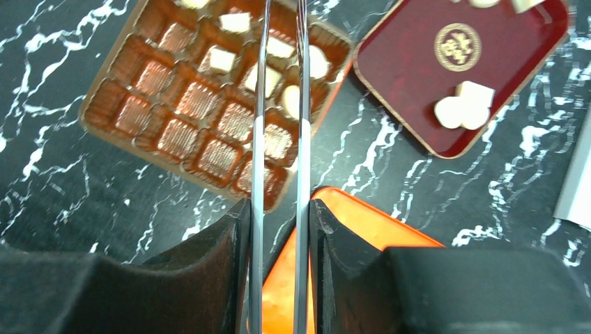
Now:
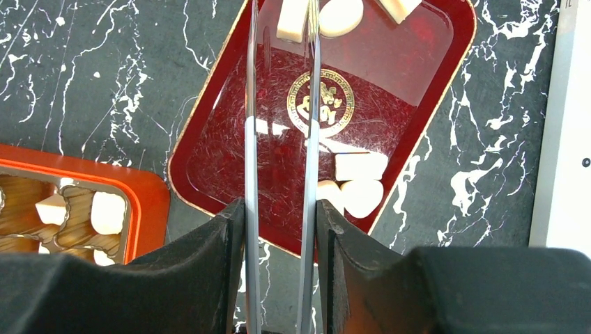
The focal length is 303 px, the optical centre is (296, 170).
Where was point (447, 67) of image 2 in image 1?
[540, 52]
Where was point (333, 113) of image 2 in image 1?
[463, 56]
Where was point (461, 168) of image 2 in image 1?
[532, 123]
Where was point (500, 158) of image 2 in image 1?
[558, 126]
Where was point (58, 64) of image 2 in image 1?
out of view
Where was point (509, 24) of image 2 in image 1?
[582, 39]
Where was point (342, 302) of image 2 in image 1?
on the gripper
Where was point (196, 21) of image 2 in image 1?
out of view
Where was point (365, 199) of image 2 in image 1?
[476, 117]
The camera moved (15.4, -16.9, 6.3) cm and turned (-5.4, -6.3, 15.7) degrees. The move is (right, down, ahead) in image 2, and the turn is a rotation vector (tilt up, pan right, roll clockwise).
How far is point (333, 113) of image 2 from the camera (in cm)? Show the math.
Same point in image 1: (463, 56)
Lens distortion: small
Without the rotation = (463, 56) rotated by (5.4, 6.3, -15.7) degrees = (472, -38)
Disparity in y = -38 - 113 = -151 px
Pixels from centre = -38 - 170 = -208 px
Depth = (focal length × move down - pixels from centre × move ahead) / disparity = (303 × (-16.9) - (-208) × 6.3) / (-151) = (-5120.7 - (-1310.4)) / (-151) = -3810.3 / (-151) = 25.2 cm
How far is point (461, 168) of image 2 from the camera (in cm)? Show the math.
Same point in image 1: (532, 123)
Lens distortion: small
Without the rotation = (532, 123) rotated by (5.4, 6.3, -15.7) degrees = (570, 11)
Disparity in y = 11 - 168 = -157 px
Pixels from centre = 11 - 170 = -159 px
Depth = (focal length × move down - pixels from centre × move ahead) / disparity = (303 × (-16.9) - (-159) × 6.3) / (-157) = (-5120.7 - (-1001.7)) / (-157) = -4119 / (-157) = 26.2 cm
